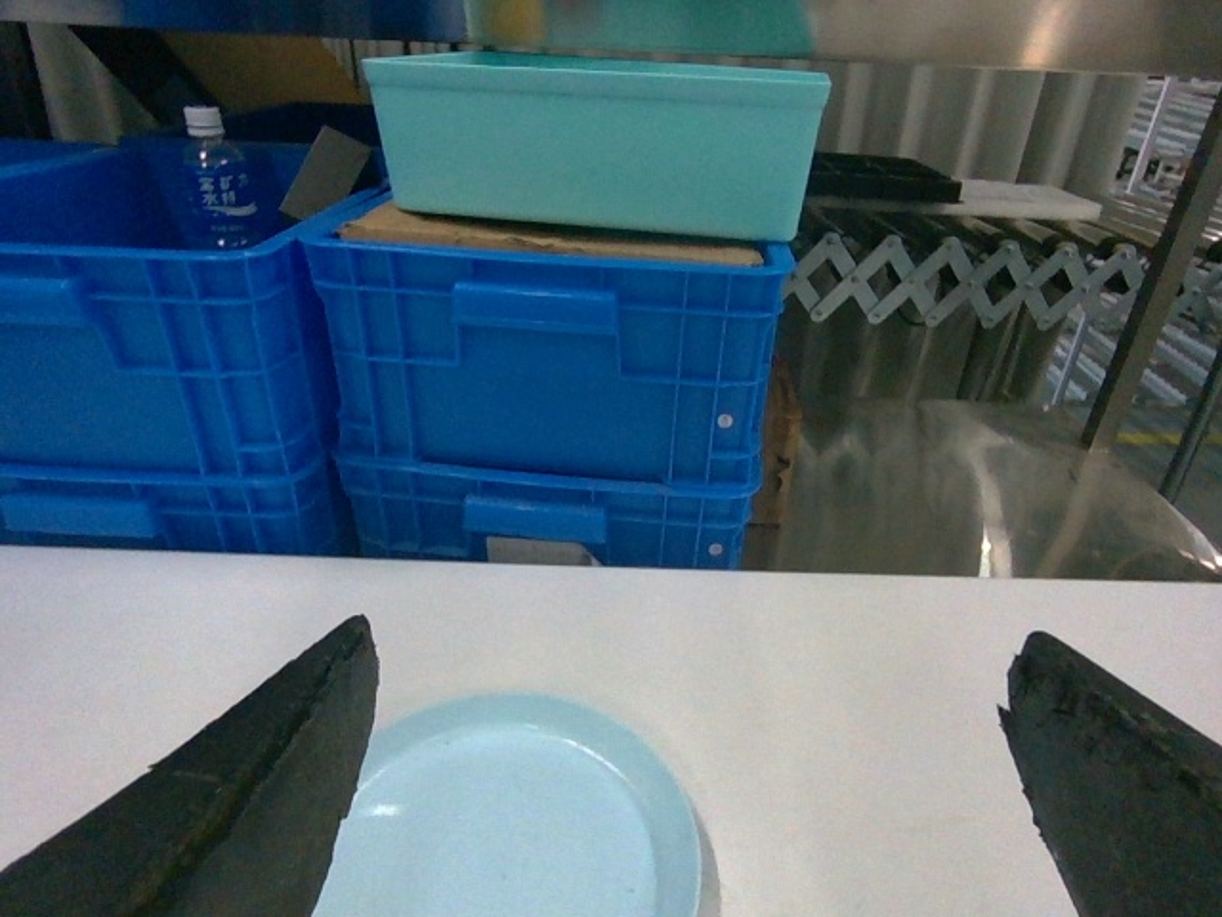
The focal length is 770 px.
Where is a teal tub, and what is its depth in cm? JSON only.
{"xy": [594, 138], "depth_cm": 51.5}
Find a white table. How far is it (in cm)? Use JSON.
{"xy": [860, 652], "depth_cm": 48.0}
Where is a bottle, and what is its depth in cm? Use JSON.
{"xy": [216, 174], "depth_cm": 74.2}
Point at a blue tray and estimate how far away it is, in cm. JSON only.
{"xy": [514, 814], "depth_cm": 36.9}
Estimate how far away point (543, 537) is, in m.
0.567
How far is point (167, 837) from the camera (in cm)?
6.5
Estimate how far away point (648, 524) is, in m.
0.566
